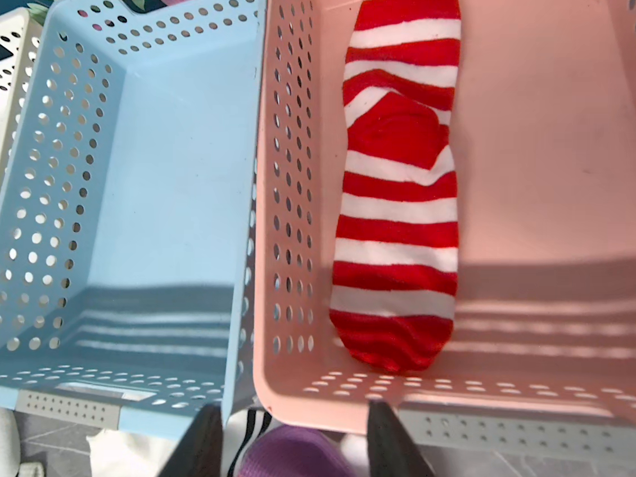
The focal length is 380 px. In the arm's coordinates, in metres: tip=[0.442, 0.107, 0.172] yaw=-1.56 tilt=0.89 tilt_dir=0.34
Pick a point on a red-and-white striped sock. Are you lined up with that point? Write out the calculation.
Red-and-white striped sock: pixel (395, 255)
Spot straight below the gripper: (351, 399)
Gap right in the picture ≈ 0.018 m
Gap up in the picture ≈ 0.071 m
Picture right, in the arm's axes = (cos(yaw), sin(yaw)) = (cos(-1.56), sin(-1.56)) = (0.011, -1.000)
Picture up, in the arm's axes = (-sin(yaw), cos(yaw)) = (1.000, 0.011)
Move = gap right × picture right + gap up × picture up = 0.018 × (0.011, -1.000) + 0.071 × (1.000, 0.011) = (0.071, -0.017) m
New position = tip + move = (0.442, 0.107) + (0.071, -0.017) = (0.513, 0.090) m
Distance to move = √(0.071² + (-0.017)²) = 0.073 m
Lined up (within 0.02 m)? 0.073 ≥ 0.02, so no
